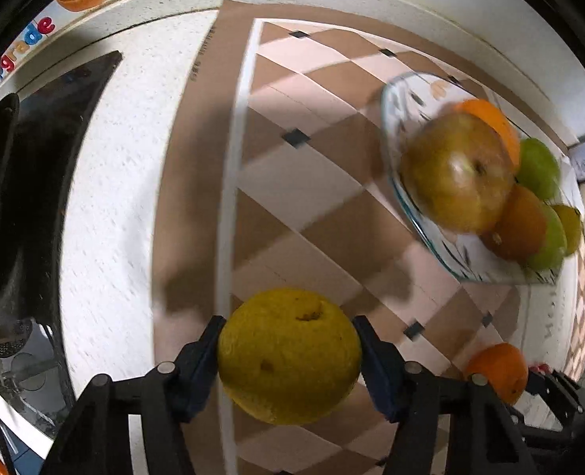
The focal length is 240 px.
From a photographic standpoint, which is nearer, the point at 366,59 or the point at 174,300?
the point at 174,300

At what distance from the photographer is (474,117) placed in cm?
8.0

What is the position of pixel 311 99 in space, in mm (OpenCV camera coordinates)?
(14, -96, 149)

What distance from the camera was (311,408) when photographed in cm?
6.9

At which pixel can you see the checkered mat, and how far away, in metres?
(286, 193), 0.138 metres

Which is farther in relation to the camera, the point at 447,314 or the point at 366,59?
the point at 366,59

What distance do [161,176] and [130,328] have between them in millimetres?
97

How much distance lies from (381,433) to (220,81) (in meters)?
0.281

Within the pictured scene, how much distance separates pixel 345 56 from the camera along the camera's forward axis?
159mm

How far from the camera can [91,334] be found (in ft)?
0.373

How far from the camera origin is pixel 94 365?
0.362 feet

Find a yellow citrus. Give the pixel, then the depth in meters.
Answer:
(289,355), 0.069 meters

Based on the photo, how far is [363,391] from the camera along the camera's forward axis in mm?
127

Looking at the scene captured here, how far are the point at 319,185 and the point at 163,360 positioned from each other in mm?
142

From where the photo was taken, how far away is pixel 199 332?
12.3 centimetres

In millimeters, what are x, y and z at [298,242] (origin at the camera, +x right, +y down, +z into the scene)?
(4, 3, 135)

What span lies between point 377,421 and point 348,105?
223 mm

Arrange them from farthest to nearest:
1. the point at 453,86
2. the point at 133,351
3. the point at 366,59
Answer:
the point at 366,59
the point at 453,86
the point at 133,351

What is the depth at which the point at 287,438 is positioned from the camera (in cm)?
11.8
